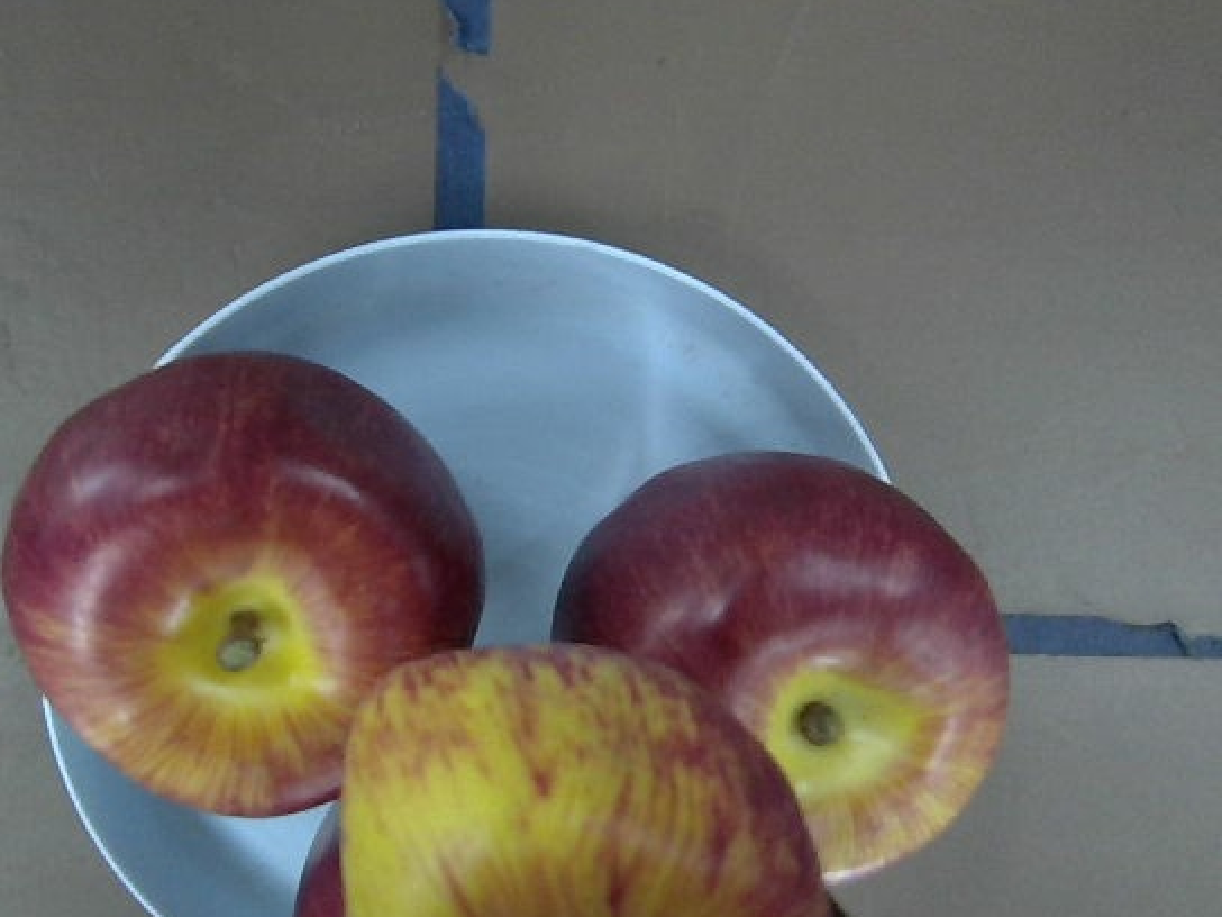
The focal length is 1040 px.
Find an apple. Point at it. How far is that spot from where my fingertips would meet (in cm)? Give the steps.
Where the fingertips would meet: at (587, 911), depth ~ 16.0 cm
Apple: at (241, 538), depth ~ 15.3 cm
Ahead = object depth - fingertip depth = 15.3 - 16.0 = -0.7 cm
Right of the fingertips ~ -5.1 cm
Down from the fingertips ~ -5.8 cm
Total distance = sqrt(ahead**2 + right**2 + down**2) = sqrt((-0.7)**2 + (-5.1)**2 + (-5.8)**2) = 7.8 cm
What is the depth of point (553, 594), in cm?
22.8
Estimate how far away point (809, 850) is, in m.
0.115
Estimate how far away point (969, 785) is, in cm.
17.0
